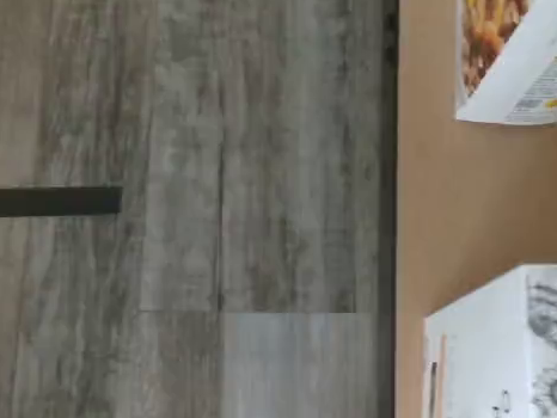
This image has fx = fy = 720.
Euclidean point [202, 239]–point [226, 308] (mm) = 47
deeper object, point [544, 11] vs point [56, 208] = point [56, 208]
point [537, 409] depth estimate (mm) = 189
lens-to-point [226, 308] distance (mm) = 451
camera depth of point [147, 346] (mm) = 446
